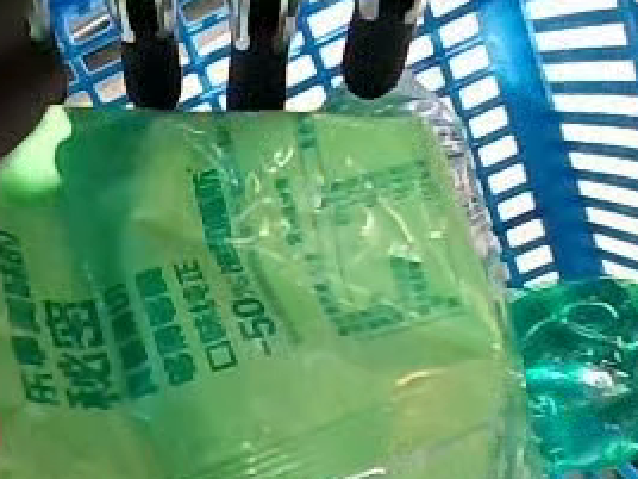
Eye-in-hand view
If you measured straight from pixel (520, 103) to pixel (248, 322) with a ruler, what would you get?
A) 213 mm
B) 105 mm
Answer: A
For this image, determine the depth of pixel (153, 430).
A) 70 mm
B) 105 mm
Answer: B
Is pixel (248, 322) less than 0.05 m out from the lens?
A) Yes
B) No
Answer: B
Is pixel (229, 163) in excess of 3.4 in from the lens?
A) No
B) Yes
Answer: B
